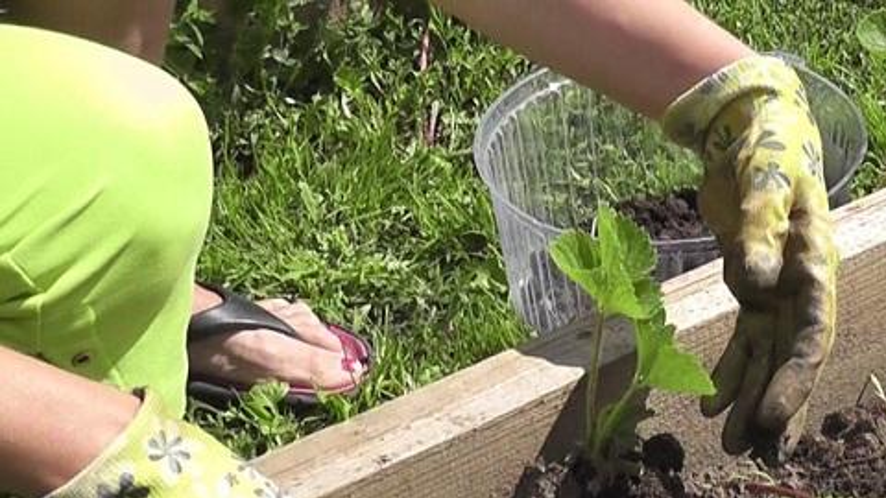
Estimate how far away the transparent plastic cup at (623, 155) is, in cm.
188.5
